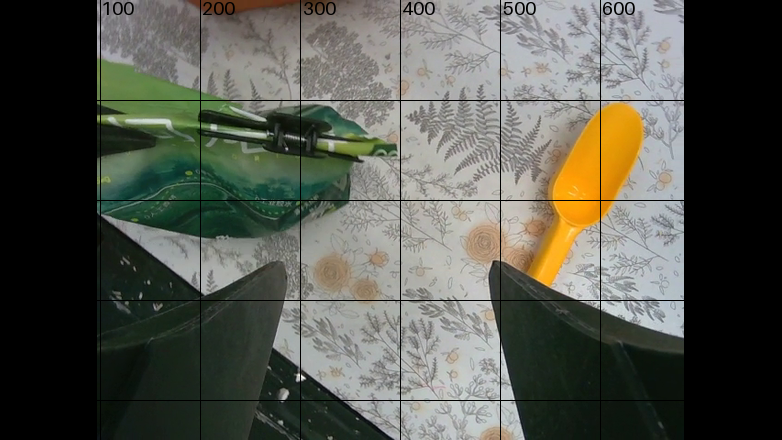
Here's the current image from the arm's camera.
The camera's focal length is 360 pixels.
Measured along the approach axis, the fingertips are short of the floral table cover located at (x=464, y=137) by 24.4cm.
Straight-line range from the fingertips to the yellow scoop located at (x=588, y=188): 28.0cm.
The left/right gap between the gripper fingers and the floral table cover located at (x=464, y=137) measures 8.1cm to the right.
